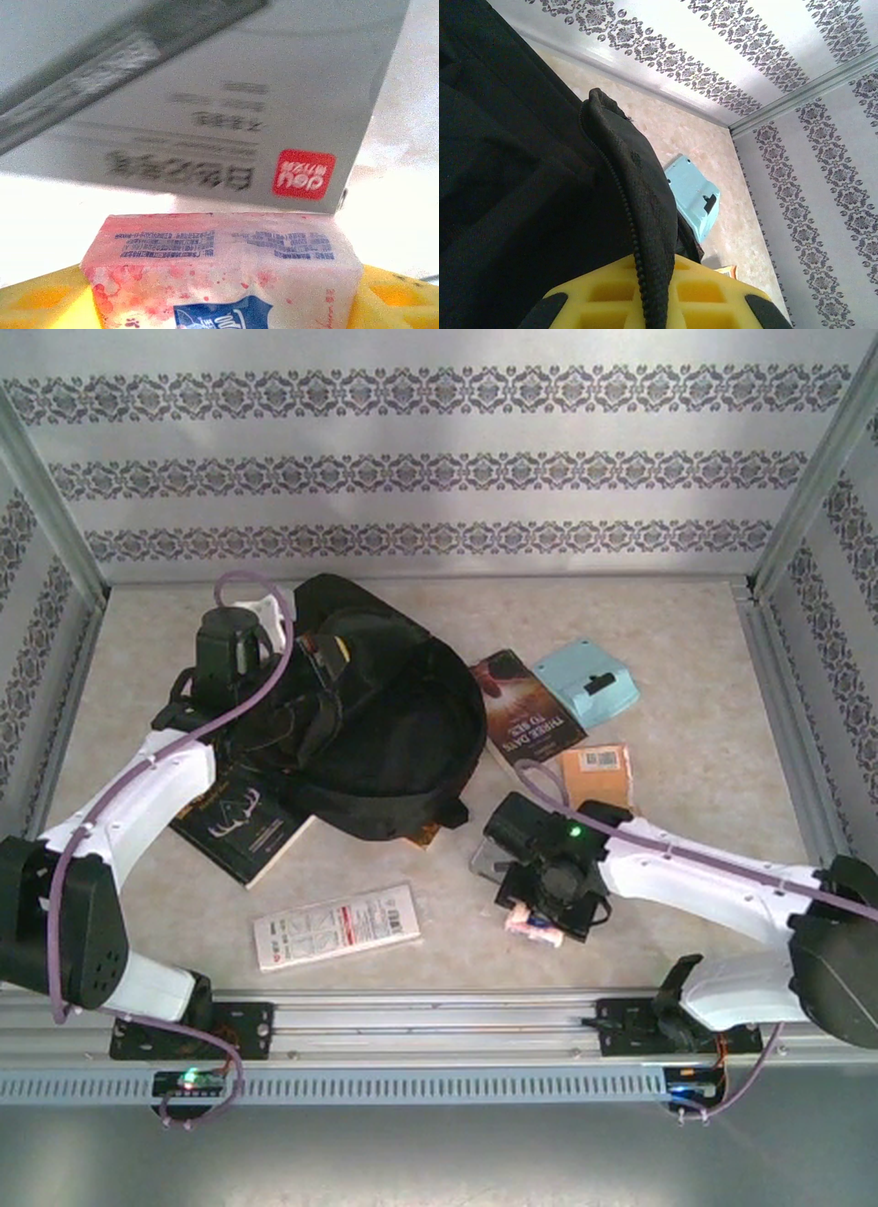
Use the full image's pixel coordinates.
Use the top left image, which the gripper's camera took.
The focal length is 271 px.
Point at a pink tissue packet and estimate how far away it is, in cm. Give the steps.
Position in the image: (219, 274)
Edges: (82, 270), (361, 270)
Span in the image = 361 - 82 = 279 px
Actual span: about 7.1 cm
Depth = focal length * actual span / span in the image = 271 * 7.1 / 279 = 6.9 cm
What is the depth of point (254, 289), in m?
0.069
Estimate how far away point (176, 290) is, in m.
0.070
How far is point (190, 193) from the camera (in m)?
0.089
